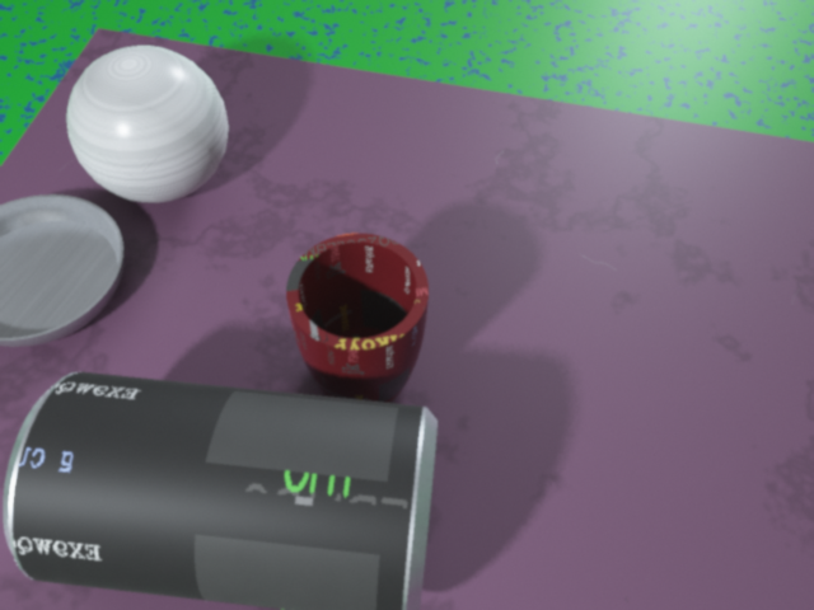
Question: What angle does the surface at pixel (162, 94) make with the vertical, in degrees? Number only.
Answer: 55

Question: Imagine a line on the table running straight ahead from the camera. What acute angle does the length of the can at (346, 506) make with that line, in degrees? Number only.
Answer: 85

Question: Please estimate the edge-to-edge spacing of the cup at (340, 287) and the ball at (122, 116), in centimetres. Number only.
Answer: 8

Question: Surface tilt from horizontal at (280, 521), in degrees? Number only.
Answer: 33

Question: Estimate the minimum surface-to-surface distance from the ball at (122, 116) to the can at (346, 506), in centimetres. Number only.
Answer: 9

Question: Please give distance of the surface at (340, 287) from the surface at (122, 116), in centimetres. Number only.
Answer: 11

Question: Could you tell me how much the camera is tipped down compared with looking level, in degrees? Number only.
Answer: 56

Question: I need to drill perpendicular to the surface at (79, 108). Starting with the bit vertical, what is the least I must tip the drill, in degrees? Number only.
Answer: 49

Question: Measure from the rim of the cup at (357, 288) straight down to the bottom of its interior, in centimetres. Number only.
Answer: 5

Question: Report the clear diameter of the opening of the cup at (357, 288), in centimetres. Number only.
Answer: 4

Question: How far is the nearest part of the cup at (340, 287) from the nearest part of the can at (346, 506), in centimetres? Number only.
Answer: 1

